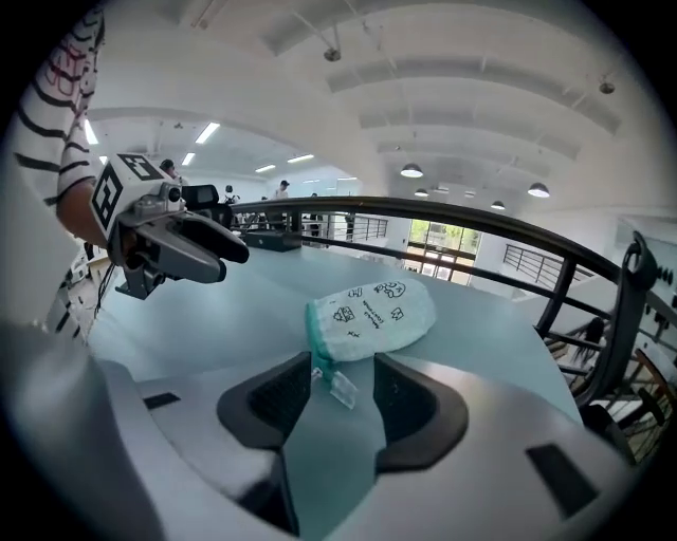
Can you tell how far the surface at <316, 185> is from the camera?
Around 5330 mm

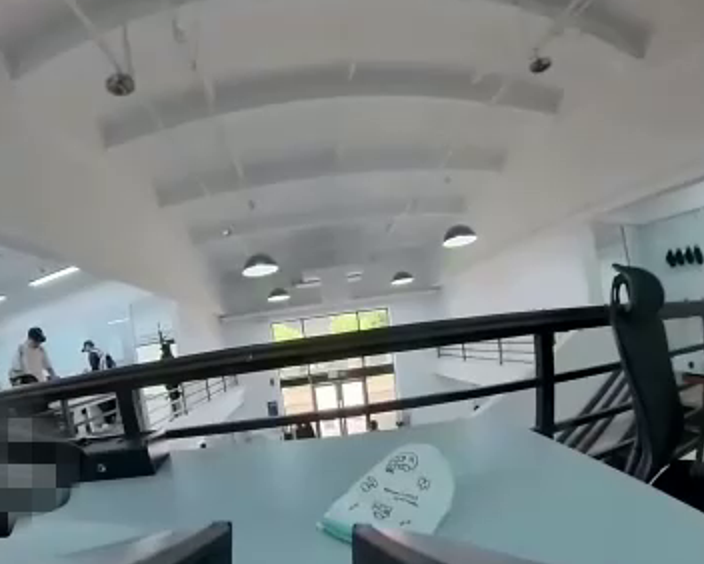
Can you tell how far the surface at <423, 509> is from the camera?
Around 306 mm

